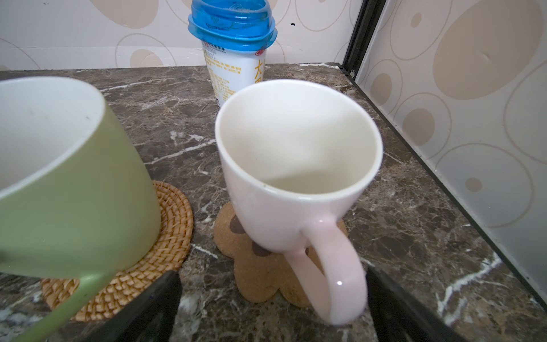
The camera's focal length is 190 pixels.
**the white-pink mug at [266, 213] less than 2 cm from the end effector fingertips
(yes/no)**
no

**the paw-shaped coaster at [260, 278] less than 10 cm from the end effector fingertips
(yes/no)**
yes

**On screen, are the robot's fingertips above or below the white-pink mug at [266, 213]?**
below

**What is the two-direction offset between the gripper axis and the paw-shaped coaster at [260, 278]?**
left: 1.0 cm and down: 4.8 cm

